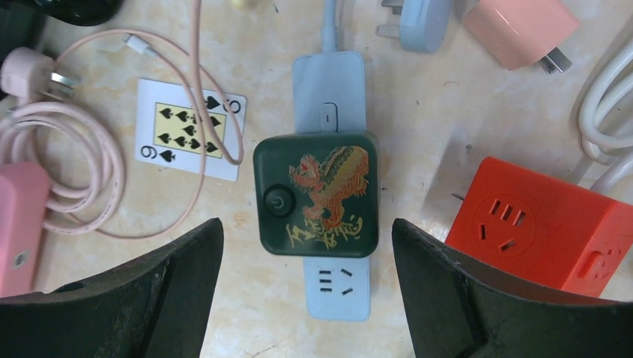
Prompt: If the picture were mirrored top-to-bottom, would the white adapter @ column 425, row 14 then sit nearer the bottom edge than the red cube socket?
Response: yes

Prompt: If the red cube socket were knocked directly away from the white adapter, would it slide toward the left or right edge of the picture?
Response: right

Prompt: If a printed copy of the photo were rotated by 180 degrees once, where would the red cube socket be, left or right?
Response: left

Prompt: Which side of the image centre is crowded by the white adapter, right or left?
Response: right

